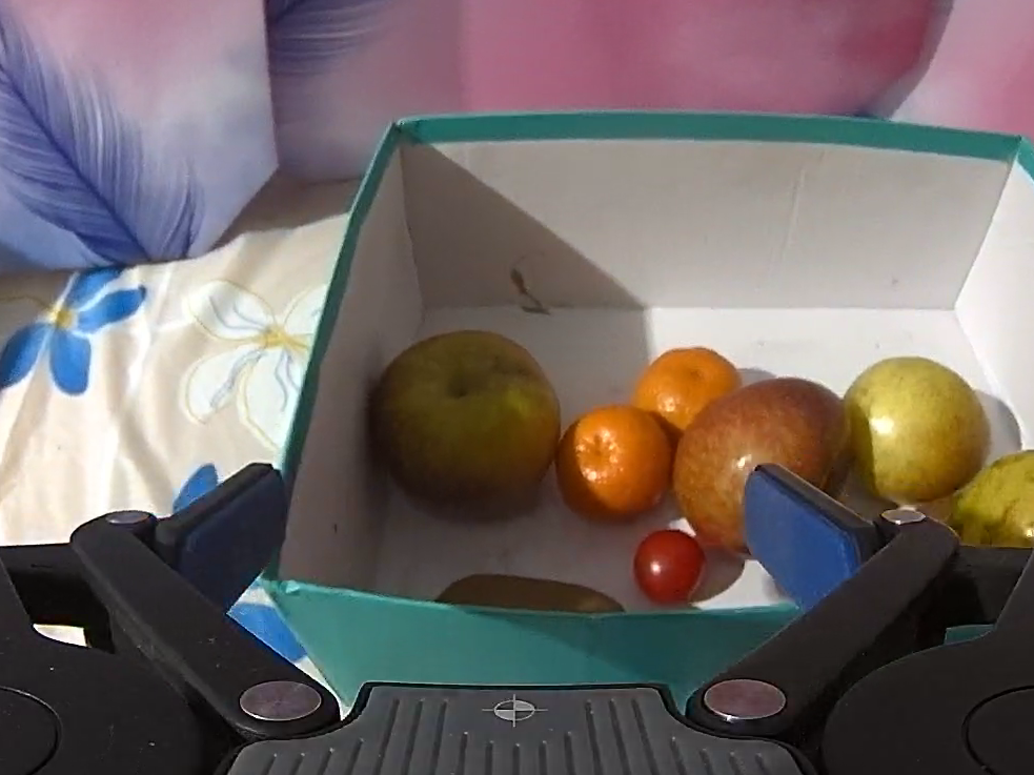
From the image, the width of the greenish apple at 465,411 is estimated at 7 centimetres.
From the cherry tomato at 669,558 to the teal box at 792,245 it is 16 centimetres.
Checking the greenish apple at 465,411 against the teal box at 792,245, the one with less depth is the greenish apple.
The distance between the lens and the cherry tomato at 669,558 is 26 centimetres.
